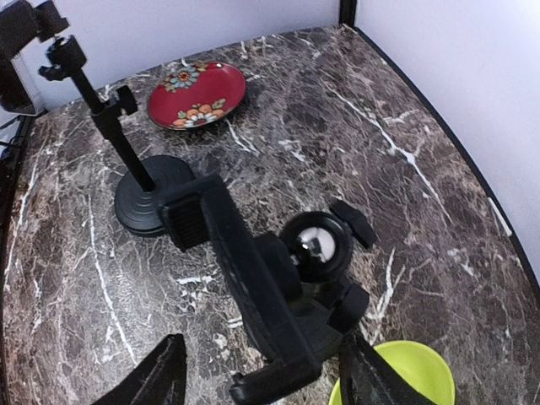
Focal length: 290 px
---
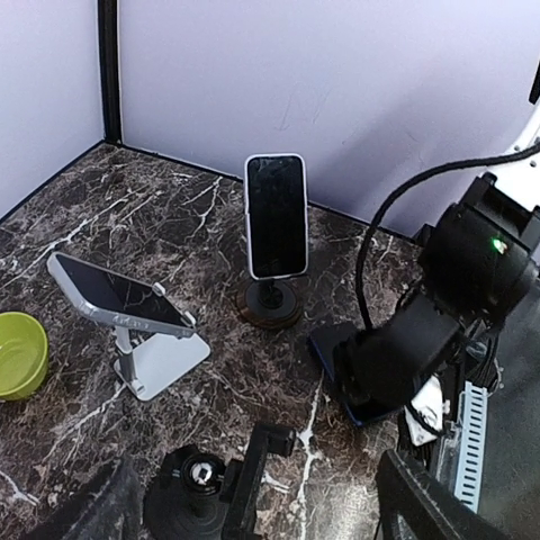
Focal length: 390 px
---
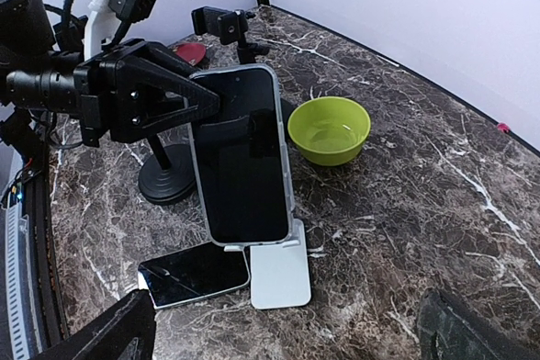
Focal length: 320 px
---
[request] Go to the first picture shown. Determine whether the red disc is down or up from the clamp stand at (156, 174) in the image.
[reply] Up
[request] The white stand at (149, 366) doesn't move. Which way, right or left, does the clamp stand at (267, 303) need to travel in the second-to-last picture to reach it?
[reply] Left
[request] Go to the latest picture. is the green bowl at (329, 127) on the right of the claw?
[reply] Yes
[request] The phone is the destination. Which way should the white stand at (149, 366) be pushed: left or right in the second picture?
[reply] Right
